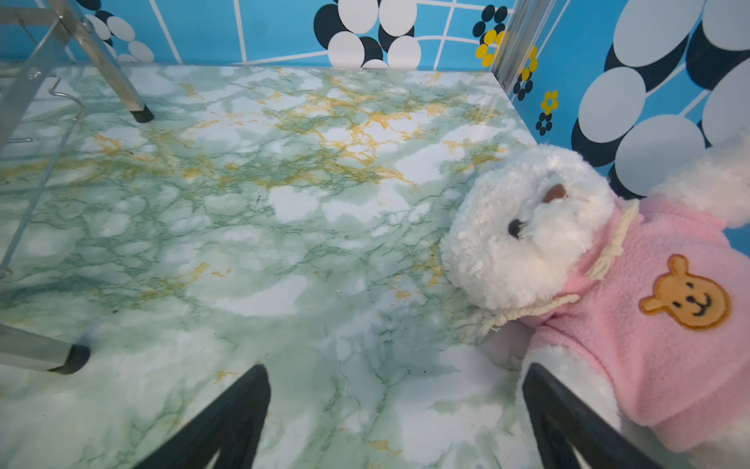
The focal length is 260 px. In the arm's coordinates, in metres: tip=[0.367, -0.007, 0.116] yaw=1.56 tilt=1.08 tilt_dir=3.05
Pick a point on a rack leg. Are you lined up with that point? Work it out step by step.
Rack leg: pixel (82, 36)
Where the gripper would land, going straight down: (369, 401)
Gap right in the picture ~ -0.250 m
Gap up in the picture ~ 0.224 m
Picture right, in the arm's axes = (cos(yaw), sin(yaw)) = (cos(1.56), sin(1.56)) = (0.011, 1.000)
Picture up, in the arm's axes = (-sin(yaw), cos(yaw)) = (-1.000, 0.011)
Move = gap right * picture right + gap up * picture up = -0.250 * (0.011, 1.000) + 0.224 * (-1.000, 0.011) = (-0.227, -0.248) m
Goal = tip + move = (0.367, -0.007) + (-0.227, -0.248) = (0.140, -0.255) m
Distance to move = sqrt((-0.227)**2 + (-0.248)**2) = 0.336 m
Lined up (within 0.02 m)? 0.336 >= 0.02, so no
